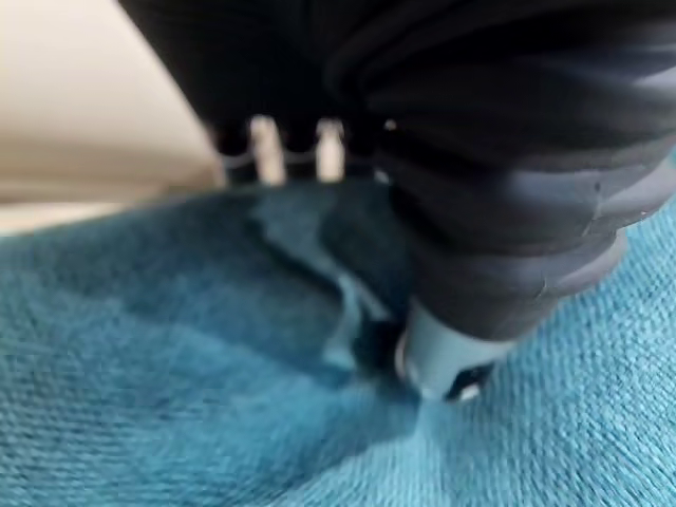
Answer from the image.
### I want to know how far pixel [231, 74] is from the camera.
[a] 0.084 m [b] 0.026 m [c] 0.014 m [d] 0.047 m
a

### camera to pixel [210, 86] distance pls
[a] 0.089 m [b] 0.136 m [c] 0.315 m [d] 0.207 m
a

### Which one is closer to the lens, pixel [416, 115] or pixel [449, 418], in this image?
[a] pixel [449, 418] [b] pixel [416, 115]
b

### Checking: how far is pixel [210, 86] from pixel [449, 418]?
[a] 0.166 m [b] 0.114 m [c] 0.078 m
b

